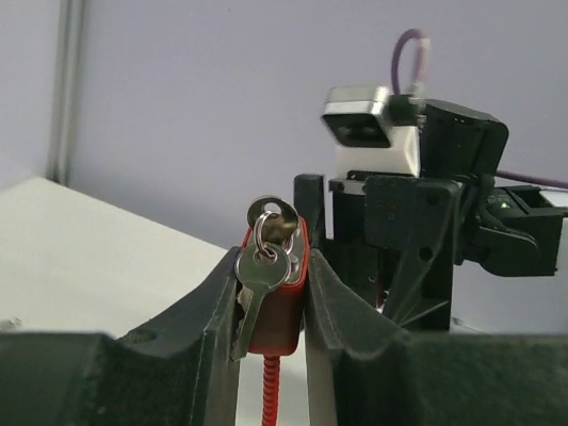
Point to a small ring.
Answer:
(268, 214)

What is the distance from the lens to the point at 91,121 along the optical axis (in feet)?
2.467

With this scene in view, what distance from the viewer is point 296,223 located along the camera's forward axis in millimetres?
122

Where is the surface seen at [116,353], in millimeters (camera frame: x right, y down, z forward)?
(-16, 13, 40)

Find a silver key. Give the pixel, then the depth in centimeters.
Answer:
[258, 276], 11.2 centimeters

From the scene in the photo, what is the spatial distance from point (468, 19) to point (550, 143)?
0.743 feet

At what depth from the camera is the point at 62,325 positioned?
1.631 ft

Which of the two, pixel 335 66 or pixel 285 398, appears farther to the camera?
pixel 335 66

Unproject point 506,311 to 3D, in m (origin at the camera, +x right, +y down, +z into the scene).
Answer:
(0.413, 0.183, 0.766)

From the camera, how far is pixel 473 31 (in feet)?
1.897

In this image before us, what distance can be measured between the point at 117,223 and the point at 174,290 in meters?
0.186

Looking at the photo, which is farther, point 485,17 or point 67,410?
point 485,17

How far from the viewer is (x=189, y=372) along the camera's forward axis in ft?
0.190

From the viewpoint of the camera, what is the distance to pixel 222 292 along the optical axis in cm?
10.2

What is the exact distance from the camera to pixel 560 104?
597 mm

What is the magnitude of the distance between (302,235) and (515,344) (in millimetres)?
90

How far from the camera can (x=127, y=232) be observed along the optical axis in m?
0.700

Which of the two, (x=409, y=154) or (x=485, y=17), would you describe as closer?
(x=409, y=154)

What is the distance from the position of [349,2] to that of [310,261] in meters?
0.573
